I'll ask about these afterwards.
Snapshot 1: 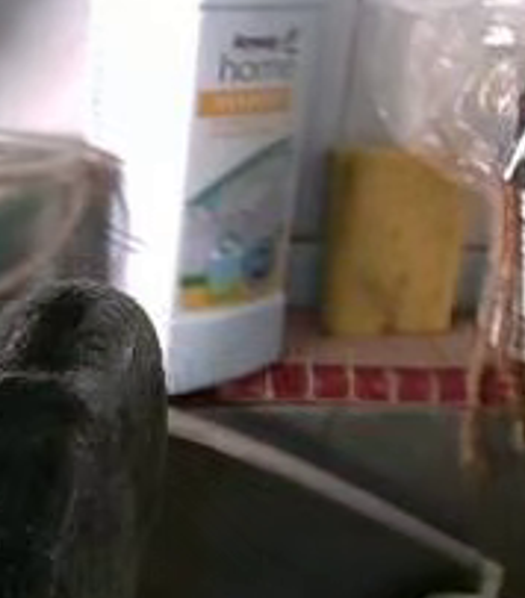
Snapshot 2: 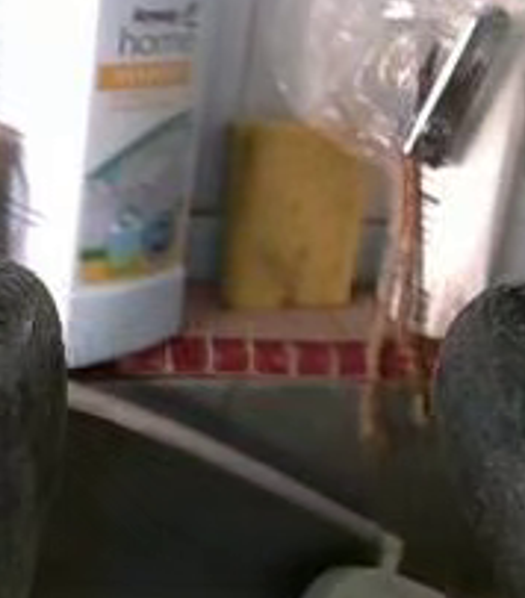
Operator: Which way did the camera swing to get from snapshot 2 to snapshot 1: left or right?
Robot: left
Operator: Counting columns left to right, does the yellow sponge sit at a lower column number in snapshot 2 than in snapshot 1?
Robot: yes
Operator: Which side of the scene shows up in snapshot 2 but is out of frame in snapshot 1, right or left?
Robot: right
